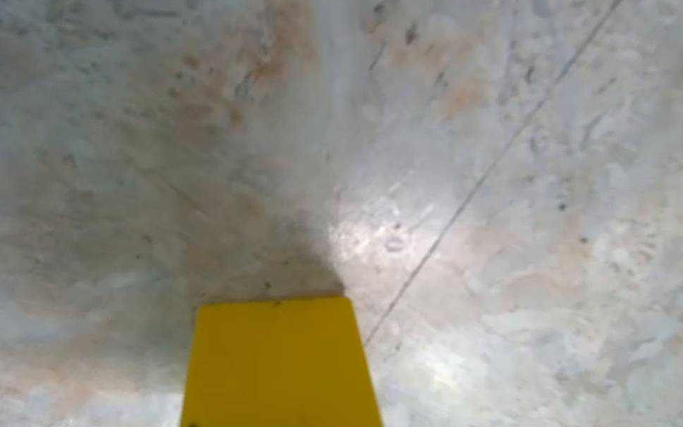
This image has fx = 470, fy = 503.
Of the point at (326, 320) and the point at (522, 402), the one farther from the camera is the point at (522, 402).
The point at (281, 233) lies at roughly 3.7 in from the camera.
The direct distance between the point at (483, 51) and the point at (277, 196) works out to 1.7 in.
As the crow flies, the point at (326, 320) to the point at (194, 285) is 1.1 in.
